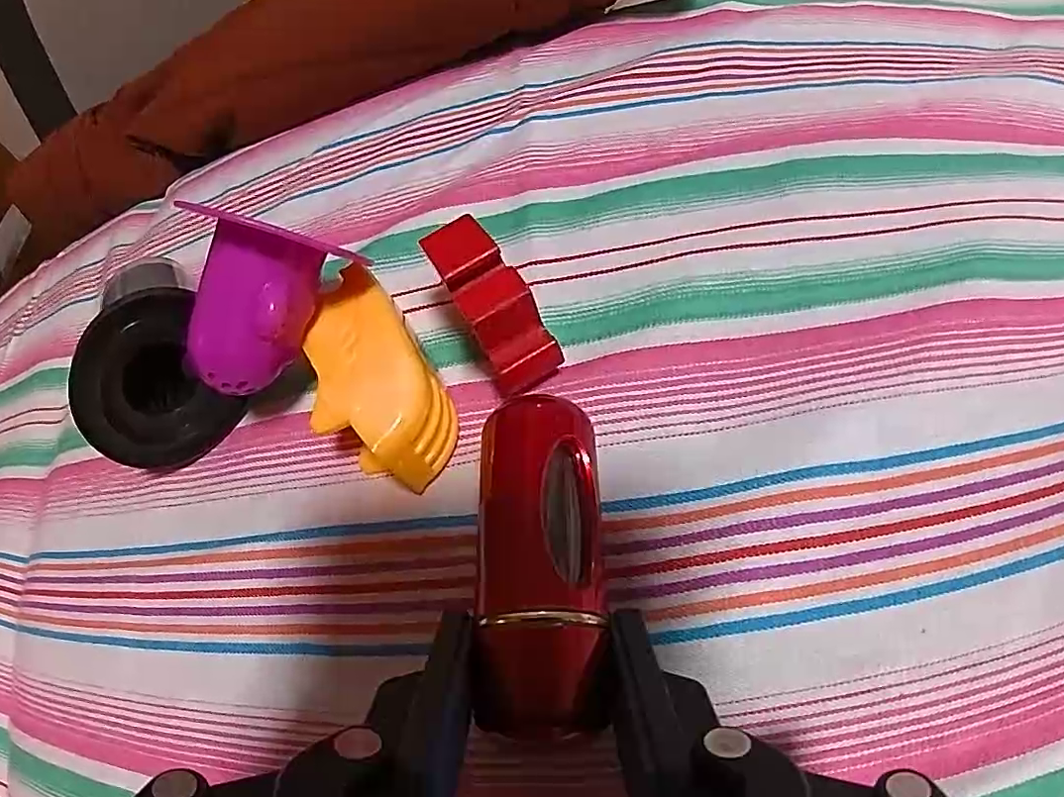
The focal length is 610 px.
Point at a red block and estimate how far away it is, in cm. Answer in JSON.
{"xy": [489, 290], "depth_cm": 13.5}
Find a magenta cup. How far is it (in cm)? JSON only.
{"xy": [253, 312], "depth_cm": 13.3}
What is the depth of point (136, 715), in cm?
14.2
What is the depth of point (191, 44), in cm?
29.3
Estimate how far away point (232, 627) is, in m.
0.147
